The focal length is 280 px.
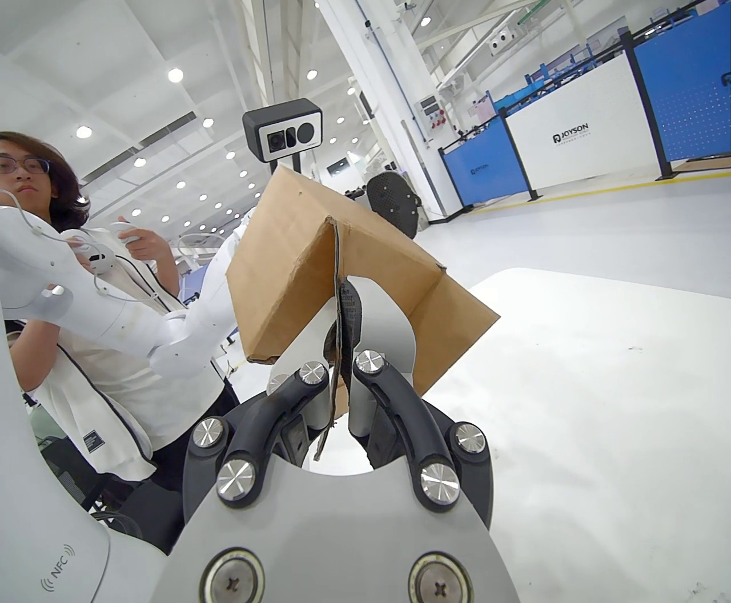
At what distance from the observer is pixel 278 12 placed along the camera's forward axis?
3.48 metres

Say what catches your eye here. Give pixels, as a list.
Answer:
- carton (285, 268)

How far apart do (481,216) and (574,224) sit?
67.87 inches

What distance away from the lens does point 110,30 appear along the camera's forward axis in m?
2.59

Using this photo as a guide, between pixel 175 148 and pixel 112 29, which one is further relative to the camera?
pixel 175 148

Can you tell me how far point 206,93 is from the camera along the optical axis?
408.5 cm

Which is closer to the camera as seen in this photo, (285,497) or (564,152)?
(285,497)

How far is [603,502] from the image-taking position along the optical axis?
0.22 metres

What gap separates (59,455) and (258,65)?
4907 millimetres

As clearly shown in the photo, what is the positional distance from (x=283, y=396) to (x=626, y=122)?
3470mm

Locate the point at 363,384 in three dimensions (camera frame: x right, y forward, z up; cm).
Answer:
(0.4, 8.4, -2.5)

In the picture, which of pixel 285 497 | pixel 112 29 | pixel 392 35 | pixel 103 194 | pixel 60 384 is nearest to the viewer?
pixel 285 497

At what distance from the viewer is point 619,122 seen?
209.6cm

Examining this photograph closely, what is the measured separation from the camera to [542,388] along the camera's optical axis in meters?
0.35

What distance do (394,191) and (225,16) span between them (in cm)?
481.3

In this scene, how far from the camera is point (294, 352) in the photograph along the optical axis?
99 mm

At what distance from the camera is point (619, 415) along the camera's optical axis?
266mm

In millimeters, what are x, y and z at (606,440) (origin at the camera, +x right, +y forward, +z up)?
(259, 255, -137)
